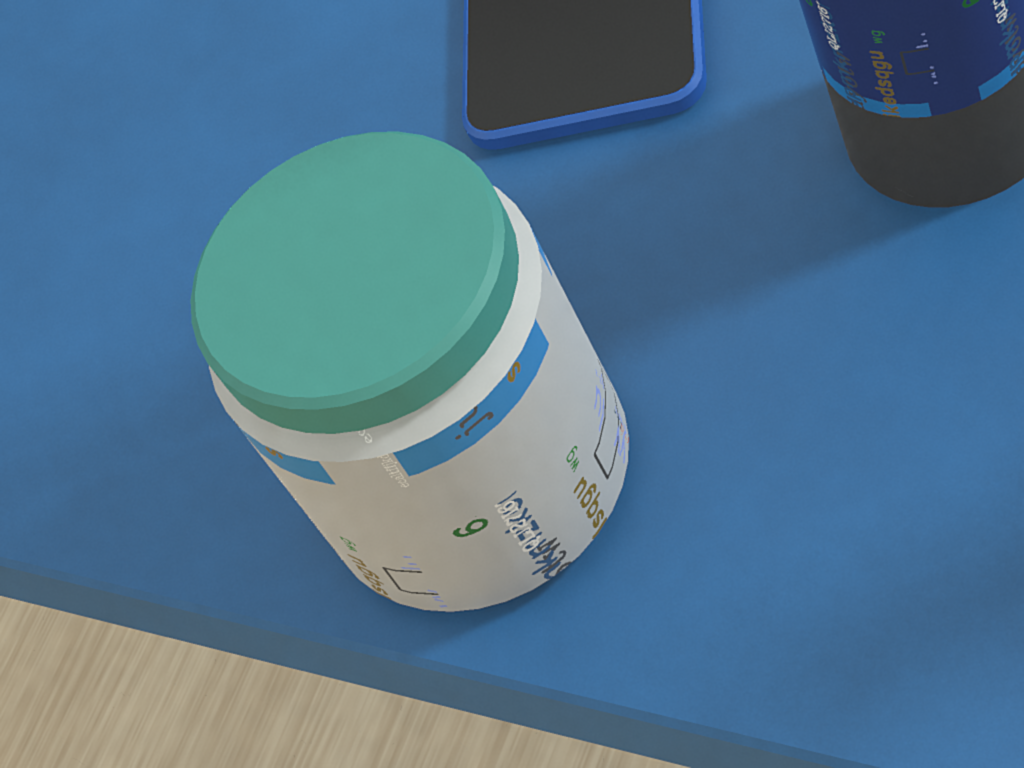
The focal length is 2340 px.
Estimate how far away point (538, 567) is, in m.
0.598
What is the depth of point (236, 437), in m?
0.668
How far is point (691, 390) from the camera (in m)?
0.629
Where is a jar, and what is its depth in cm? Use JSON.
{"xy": [411, 370], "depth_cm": 52.9}
